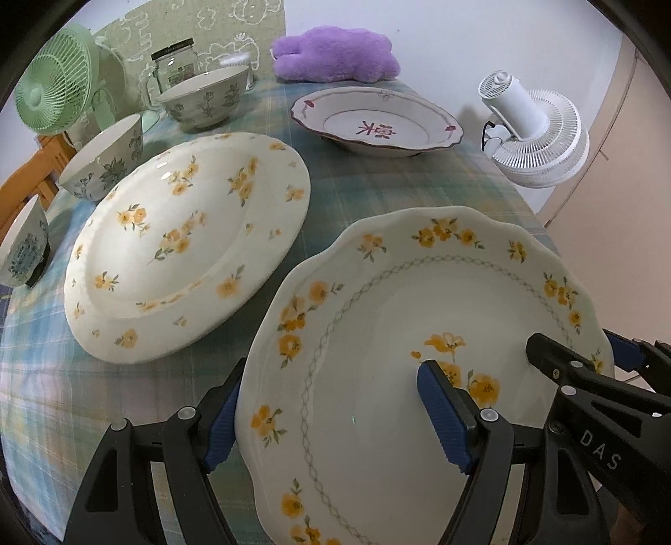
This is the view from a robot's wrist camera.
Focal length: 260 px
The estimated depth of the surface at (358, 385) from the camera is 11.4 cm.
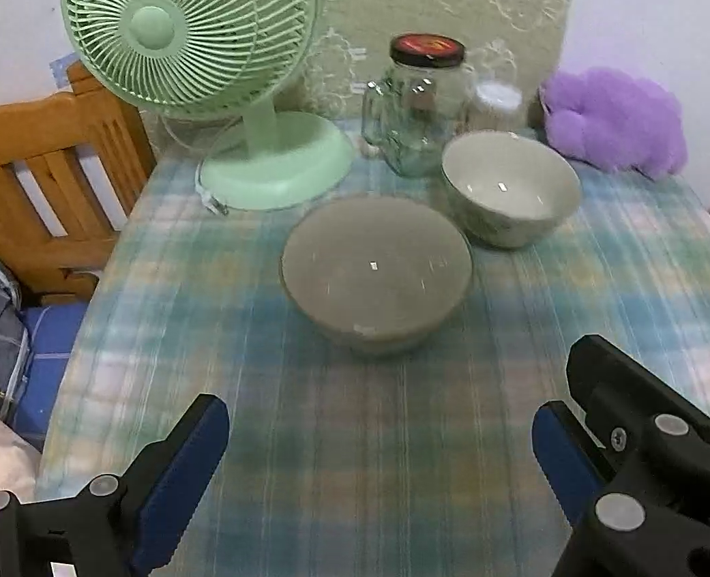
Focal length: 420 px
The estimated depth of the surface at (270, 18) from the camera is 22.7 cm.
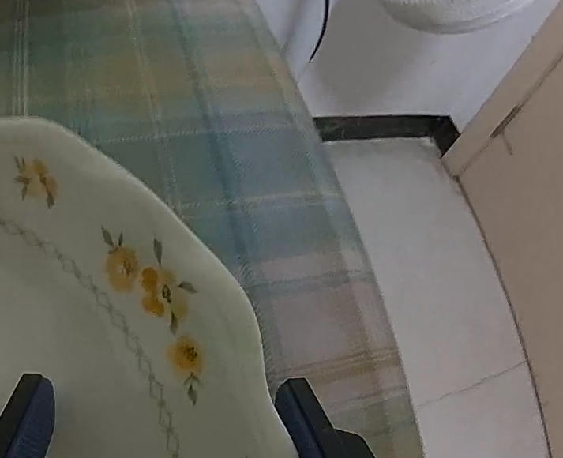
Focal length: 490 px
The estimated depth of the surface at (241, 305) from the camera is 10.9 cm.
